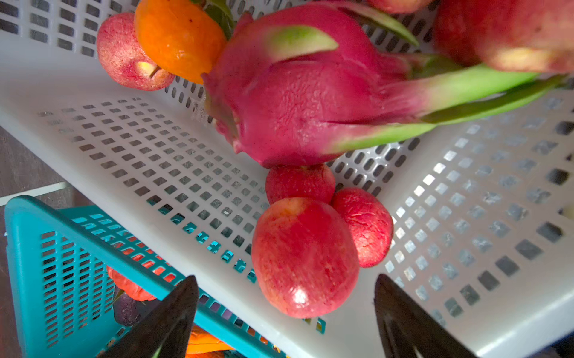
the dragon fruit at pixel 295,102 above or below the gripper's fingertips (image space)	Above.
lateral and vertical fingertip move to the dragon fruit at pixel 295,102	0.3 inches right, then 2.9 inches up.
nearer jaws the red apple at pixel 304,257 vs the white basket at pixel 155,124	The red apple.
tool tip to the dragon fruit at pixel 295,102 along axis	1.6 inches.
